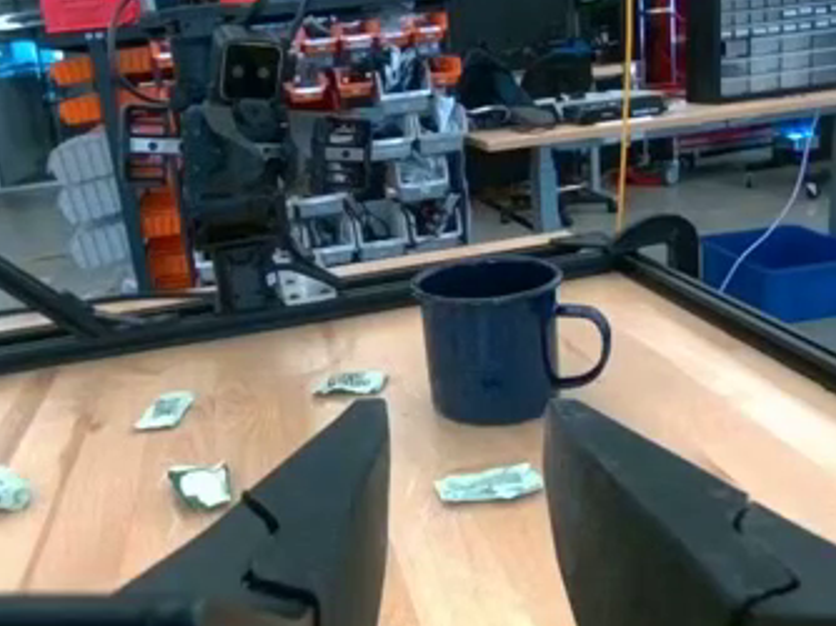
Say whether the black mug is less than 200 mm from the pincer tips. -> No.
